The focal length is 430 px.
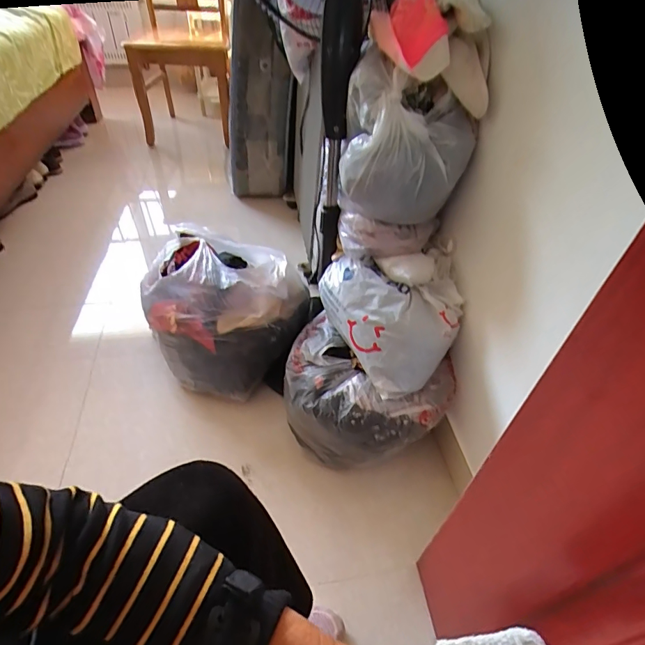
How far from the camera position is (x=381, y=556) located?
781 millimetres

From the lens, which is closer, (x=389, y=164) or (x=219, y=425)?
(x=389, y=164)

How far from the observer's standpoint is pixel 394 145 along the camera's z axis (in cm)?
68.5

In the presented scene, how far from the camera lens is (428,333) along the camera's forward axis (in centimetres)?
77.4

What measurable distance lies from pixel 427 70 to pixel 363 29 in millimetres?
162

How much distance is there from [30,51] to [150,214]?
1.285 m

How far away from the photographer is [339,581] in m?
0.748

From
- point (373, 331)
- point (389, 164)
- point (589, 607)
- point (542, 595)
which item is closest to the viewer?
point (589, 607)

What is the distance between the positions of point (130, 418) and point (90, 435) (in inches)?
3.29

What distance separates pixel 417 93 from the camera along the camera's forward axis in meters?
0.683

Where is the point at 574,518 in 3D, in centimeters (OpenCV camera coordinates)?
(21.6, 16.8, 36.5)

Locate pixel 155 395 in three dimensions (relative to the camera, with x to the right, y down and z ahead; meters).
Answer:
(-0.390, 0.170, 0.998)

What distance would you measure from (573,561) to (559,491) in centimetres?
5.8

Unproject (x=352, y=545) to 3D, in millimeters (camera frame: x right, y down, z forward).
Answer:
(56, 419, 801)

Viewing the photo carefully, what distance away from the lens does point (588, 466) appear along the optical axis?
0.342 meters

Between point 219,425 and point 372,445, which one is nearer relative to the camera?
point 372,445

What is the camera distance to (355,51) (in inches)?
28.60

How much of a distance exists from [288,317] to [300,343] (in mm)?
109

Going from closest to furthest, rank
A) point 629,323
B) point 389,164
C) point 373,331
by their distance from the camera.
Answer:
point 629,323 < point 389,164 < point 373,331

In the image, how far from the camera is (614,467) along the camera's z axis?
318 mm

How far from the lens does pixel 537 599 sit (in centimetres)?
42.0

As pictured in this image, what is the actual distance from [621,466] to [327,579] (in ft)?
1.964
